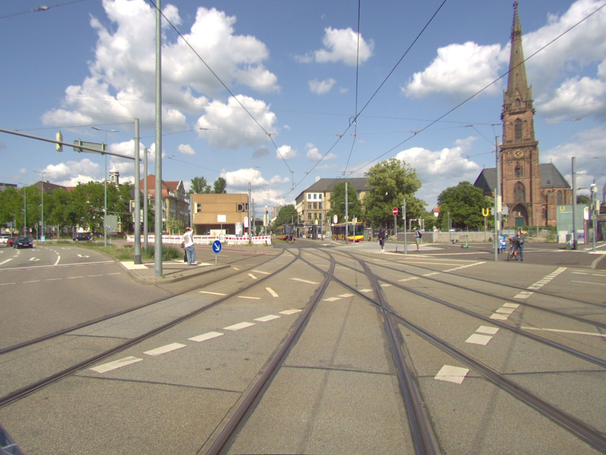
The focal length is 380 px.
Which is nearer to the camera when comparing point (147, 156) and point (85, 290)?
point (85, 290)

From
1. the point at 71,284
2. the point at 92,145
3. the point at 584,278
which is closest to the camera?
the point at 71,284

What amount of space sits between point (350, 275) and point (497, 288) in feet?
15.8

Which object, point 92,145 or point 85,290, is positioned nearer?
point 85,290

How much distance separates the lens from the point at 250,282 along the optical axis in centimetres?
1201

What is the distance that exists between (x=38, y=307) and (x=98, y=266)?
12208 mm

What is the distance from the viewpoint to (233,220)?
5981cm

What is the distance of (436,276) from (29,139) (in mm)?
17787

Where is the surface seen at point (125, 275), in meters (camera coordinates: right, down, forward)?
(-6.95, 1.84, 14.34)

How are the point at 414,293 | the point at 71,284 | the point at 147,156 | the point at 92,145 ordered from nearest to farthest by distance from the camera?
the point at 414,293
the point at 71,284
the point at 92,145
the point at 147,156

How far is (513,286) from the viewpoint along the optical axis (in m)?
11.1

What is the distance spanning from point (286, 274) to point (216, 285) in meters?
3.72

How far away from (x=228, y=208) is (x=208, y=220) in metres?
3.77

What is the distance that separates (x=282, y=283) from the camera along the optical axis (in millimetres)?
11615

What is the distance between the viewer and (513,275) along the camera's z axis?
14262 mm

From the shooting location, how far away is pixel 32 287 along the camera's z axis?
1158 centimetres

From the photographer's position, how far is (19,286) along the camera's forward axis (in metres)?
12.1

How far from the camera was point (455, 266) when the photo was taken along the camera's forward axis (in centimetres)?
1779

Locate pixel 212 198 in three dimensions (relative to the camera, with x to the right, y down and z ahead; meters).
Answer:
(-14.47, -4.53, 59.52)

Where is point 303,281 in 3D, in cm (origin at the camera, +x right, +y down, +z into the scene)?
(-2, 170, 1237)

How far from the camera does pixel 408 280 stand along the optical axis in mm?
12491

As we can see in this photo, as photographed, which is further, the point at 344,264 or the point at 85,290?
the point at 344,264

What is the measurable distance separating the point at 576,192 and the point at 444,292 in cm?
2912
